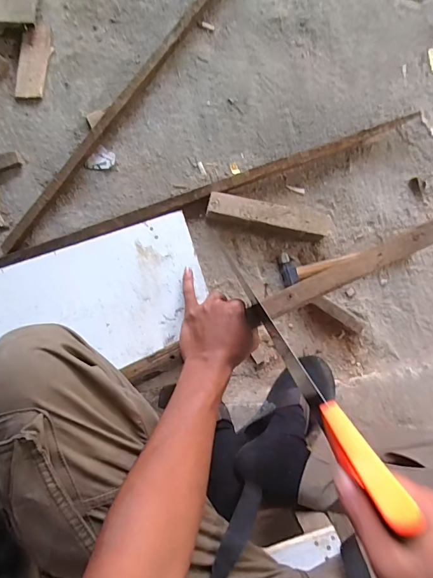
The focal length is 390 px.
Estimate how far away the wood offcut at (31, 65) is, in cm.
88.0
